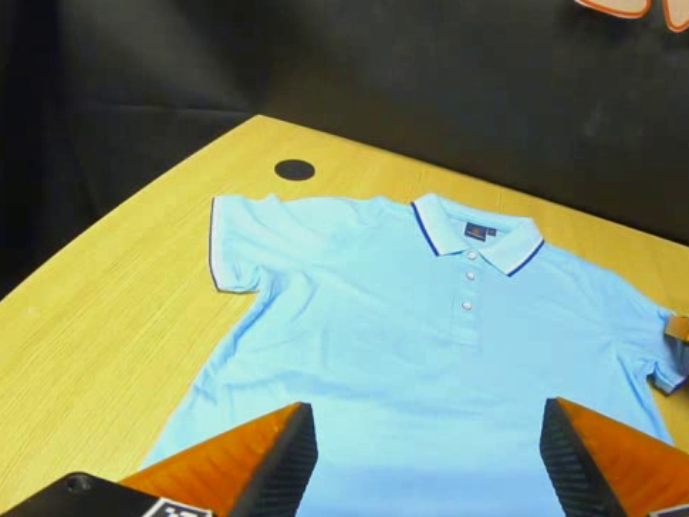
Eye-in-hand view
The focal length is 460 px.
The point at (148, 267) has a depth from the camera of 39.9 cm.
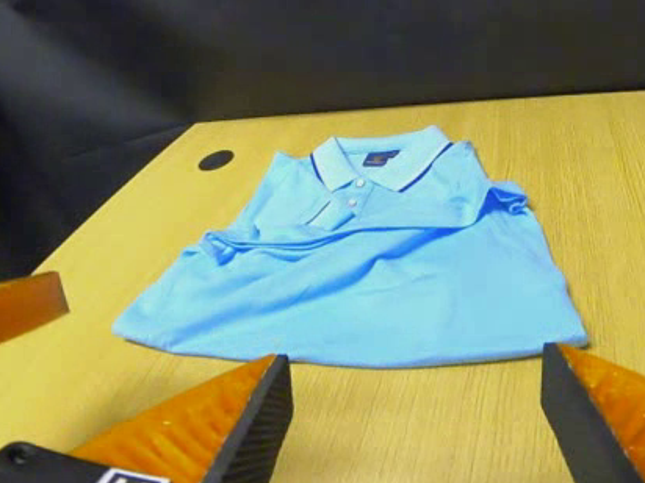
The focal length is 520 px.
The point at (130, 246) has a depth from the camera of 56.7 cm.
